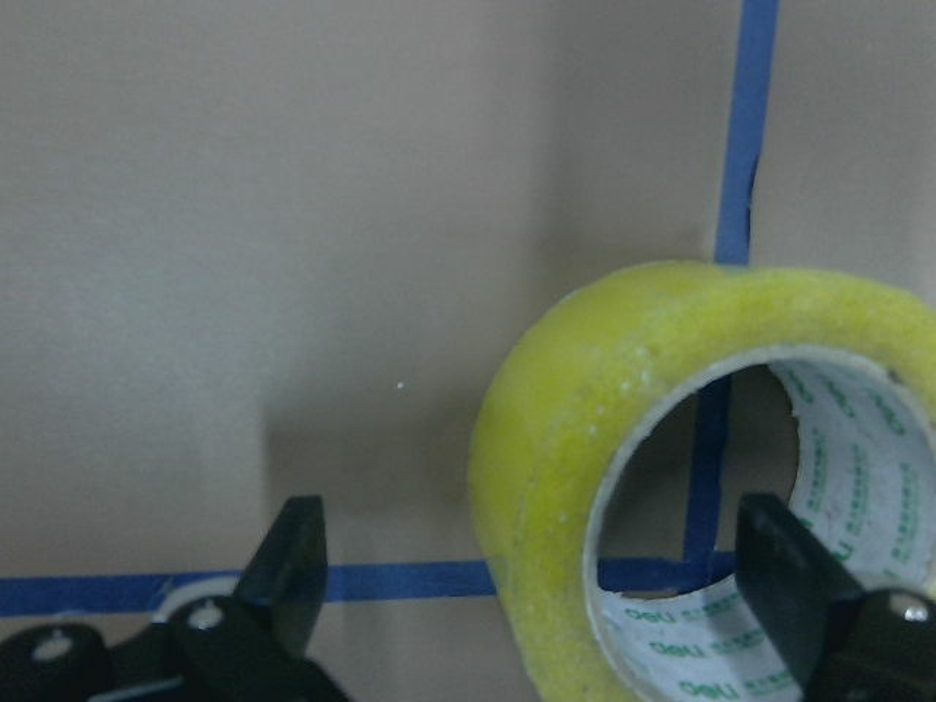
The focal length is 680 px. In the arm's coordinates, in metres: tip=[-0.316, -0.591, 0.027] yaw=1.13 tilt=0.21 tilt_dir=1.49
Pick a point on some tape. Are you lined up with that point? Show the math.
Tape: pixel (648, 335)
Where the gripper would land: (529, 514)
Offset right in the image ~ 0.014 m
Offset up in the image ~ 0.045 m
Image right, in the arm's axes = (cos(yaw), sin(yaw)) = (cos(1.13), sin(1.13)) = (0.427, 0.904)
Image up, in the arm's axes = (-sin(yaw), cos(yaw)) = (-0.904, 0.427)
Move = offset right * image right + offset up * image up = 0.014 * (0.427, 0.904) + 0.045 * (-0.904, 0.427) = (-0.035, 0.032) m
Target = tip + move = (-0.316, -0.591) + (-0.035, 0.032) = (-0.351, -0.559) m
Distance to move = sqrt((-0.035)**2 + 0.032**2) = 0.047 m
Lined up (within 0.02 m)? 0.047 >= 0.02, so no
